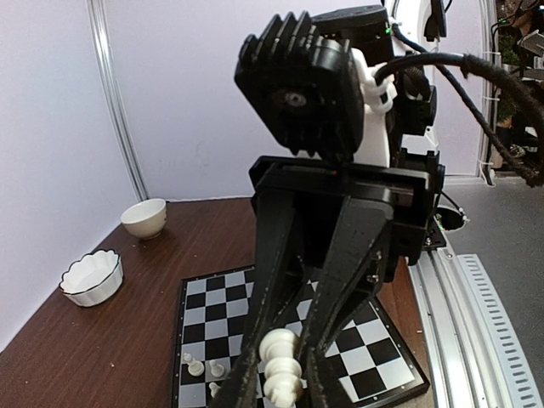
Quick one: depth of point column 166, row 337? 14.4 inches.
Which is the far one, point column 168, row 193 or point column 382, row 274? Point column 168, row 193.
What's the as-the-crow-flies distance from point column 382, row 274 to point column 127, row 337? 15.7 inches.
